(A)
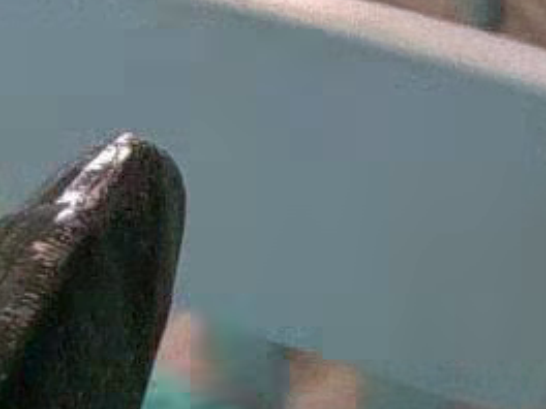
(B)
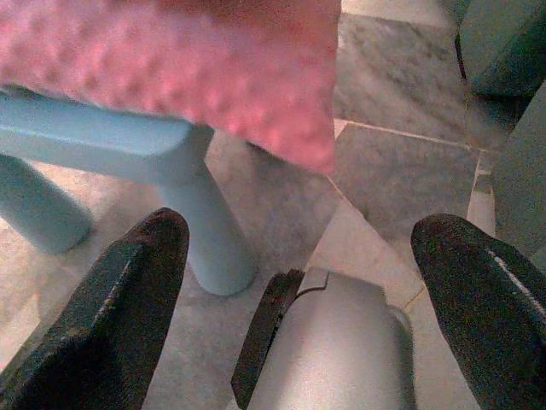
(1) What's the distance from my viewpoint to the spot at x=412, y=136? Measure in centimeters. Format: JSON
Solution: {"answer_cm": 63.3}
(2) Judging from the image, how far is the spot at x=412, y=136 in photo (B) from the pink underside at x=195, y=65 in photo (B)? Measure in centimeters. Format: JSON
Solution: {"answer_cm": 53.9}
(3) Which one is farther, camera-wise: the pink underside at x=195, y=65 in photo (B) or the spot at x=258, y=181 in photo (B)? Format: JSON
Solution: {"answer": "spot at x=258, y=181 in photo (B)"}
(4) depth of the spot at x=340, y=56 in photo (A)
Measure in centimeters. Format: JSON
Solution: {"answer_cm": 30.5}
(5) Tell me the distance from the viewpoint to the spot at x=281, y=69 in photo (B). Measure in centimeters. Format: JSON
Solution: {"answer_cm": 19.1}
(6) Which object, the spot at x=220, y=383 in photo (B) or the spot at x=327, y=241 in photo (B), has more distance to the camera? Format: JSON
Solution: {"answer": "spot at x=327, y=241 in photo (B)"}
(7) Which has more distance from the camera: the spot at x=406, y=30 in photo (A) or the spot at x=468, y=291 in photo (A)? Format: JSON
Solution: {"answer": "spot at x=468, y=291 in photo (A)"}
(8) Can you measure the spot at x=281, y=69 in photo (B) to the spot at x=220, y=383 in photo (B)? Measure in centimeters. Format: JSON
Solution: {"answer_cm": 40.5}
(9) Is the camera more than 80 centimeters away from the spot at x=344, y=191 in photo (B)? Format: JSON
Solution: {"answer": false}
